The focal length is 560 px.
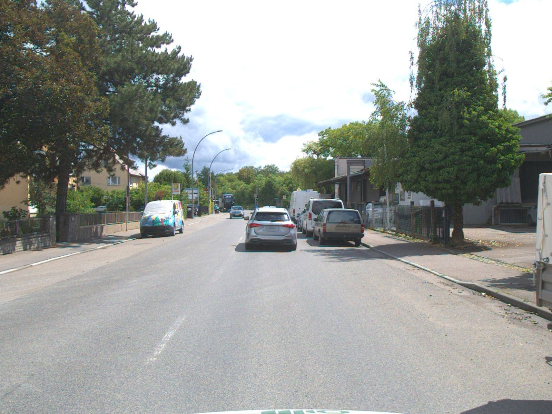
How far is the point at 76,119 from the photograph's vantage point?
20.1 metres

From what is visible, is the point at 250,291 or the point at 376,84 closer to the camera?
the point at 250,291

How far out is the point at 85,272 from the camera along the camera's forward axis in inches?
528

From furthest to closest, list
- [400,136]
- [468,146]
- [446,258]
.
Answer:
[400,136] → [468,146] → [446,258]

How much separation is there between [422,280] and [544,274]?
745 cm

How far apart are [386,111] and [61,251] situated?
42.3ft

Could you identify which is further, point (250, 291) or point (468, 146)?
point (468, 146)

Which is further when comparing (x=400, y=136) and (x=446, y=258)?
(x=400, y=136)

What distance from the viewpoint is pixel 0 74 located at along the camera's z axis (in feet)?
56.4

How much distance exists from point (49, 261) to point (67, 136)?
15.2 ft

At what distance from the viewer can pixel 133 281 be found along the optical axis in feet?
37.6

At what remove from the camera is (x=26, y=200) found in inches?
1782

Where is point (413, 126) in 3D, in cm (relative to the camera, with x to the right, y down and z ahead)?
(515, -289, 2089)

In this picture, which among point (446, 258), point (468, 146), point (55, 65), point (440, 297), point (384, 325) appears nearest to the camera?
point (384, 325)

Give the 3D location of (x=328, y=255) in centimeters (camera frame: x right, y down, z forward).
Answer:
(166, 147, 1757)

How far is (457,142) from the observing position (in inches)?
755

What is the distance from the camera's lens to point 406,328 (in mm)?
7014

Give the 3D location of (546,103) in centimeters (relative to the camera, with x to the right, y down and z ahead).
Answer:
(634, -231, 1302)

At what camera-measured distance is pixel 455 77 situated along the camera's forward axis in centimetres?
1986

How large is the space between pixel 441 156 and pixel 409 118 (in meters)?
2.45

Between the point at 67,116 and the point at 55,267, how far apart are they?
5.87 m

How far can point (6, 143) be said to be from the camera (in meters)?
19.0

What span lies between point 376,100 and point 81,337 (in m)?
16.6
